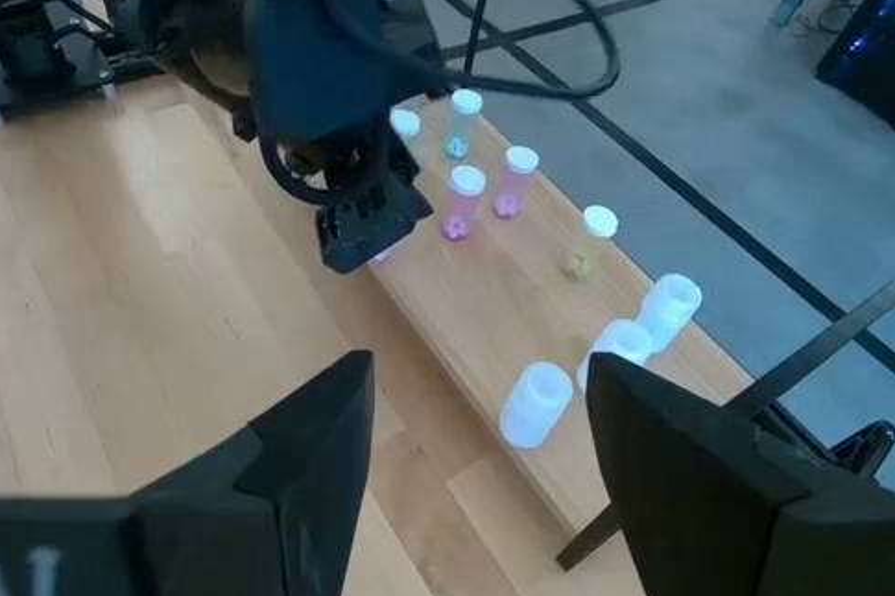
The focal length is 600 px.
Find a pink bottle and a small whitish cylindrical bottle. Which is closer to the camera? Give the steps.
Pink bottle: at (467, 179), depth ≈ 45.8 cm
Small whitish cylindrical bottle: at (541, 395), depth ≈ 35.0 cm
Depths: 35.0 < 45.8
Answer: small whitish cylindrical bottle
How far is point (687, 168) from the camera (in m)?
2.049
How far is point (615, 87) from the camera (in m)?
2.300
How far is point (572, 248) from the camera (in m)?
0.490
